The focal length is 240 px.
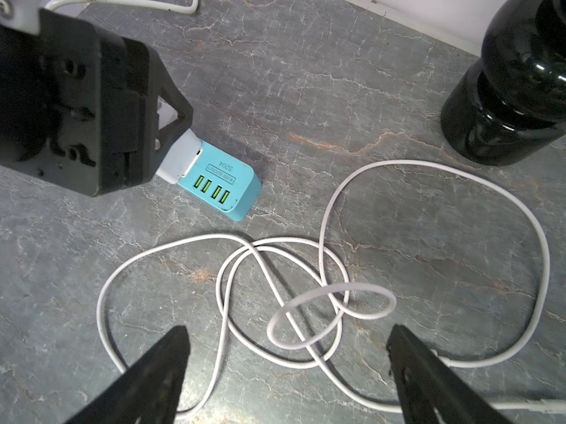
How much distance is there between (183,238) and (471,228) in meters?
0.272

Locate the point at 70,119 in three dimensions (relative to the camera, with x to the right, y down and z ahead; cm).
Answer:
(-7.6, -3.1, 8.5)

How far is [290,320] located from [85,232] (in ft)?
0.785

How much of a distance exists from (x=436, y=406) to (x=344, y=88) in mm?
269

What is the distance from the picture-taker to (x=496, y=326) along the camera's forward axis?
0.624ft

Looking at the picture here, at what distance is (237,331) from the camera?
0.213 metres

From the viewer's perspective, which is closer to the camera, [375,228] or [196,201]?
[375,228]

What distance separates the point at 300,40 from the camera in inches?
11.42

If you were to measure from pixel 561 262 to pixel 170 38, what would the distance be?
48.0 centimetres

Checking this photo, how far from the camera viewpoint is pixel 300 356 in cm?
20.4

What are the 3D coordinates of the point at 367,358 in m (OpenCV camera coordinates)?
(0.070, 0.112, 0.197)

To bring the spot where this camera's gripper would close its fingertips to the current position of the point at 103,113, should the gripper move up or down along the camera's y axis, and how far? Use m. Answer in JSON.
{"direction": "up", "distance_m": 0.081}

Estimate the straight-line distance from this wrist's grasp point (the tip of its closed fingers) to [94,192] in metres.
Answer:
0.094

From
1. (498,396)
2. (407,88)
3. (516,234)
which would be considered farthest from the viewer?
(407,88)

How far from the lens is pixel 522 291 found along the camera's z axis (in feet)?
0.636

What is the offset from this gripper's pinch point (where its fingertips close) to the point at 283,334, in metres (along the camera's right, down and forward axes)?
(-0.001, 0.051, 0.114)

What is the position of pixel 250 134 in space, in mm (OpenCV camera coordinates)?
(-36, -81, 265)

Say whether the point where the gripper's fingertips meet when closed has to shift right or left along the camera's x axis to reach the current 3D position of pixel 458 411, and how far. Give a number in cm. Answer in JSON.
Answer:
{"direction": "right", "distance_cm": 4.3}

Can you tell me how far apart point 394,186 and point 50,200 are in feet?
1.254

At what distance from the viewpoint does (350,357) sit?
199 mm

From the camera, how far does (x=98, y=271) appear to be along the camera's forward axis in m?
0.248

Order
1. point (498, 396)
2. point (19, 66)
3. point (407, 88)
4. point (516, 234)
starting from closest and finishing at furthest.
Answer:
point (19, 66), point (498, 396), point (516, 234), point (407, 88)

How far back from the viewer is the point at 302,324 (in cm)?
21.0

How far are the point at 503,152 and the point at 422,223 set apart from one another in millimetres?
87

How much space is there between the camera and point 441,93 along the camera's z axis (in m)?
0.248

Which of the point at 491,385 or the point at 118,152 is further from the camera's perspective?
the point at 491,385
